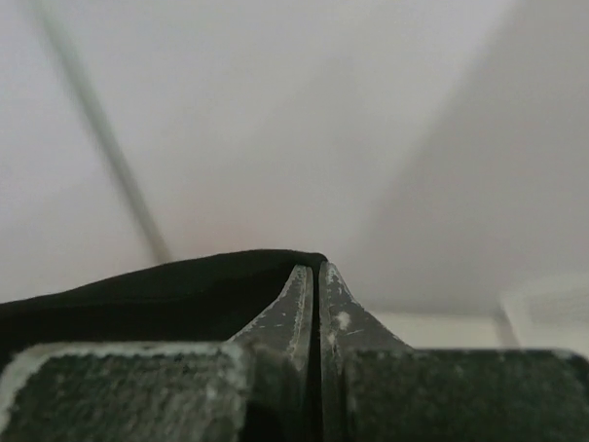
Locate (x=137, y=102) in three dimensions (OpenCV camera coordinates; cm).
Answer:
(-35.6, -27.0, 97.7)

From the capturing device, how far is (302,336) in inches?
3.24

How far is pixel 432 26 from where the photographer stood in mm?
660

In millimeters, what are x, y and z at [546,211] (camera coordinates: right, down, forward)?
(456, -17, 727)

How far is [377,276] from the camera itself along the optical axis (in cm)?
94.1

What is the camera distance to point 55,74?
3.185 ft

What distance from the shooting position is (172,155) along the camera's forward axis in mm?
1023

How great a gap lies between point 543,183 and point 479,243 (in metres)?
0.165

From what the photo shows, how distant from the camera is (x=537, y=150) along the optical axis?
0.684m

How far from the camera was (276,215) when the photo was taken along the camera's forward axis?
981 millimetres

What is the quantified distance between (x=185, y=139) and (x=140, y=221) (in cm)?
31.5

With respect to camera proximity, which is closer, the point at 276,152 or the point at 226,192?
the point at 276,152

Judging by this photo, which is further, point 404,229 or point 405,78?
point 404,229

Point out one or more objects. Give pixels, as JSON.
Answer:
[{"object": "cloth", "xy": [96, 306]}]

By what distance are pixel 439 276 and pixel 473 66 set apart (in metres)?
0.424

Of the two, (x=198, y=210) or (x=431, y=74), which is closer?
(x=431, y=74)

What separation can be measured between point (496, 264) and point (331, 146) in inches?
15.98

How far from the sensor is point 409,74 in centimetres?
71.2
